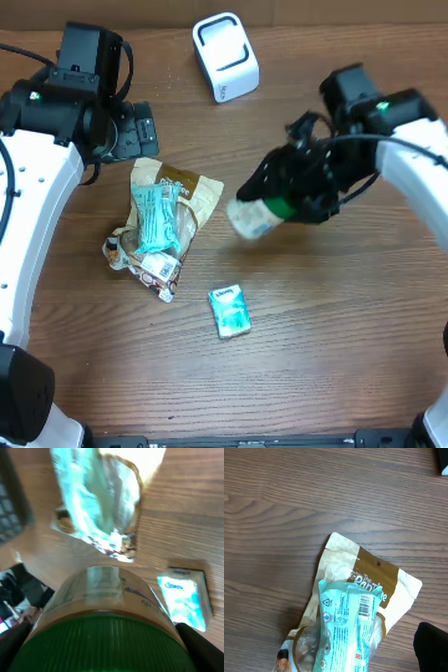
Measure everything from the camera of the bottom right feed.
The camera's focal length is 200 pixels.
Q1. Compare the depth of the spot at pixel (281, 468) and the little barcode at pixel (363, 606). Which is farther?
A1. the spot at pixel (281, 468)

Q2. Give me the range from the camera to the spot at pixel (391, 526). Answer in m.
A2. 0.31 m

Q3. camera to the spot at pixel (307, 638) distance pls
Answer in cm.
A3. 26 cm

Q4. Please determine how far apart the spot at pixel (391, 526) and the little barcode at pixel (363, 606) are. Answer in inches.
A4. 5 in

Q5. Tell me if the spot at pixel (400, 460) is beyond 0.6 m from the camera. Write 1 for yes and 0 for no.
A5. 0

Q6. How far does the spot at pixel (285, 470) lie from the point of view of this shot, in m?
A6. 0.29 m

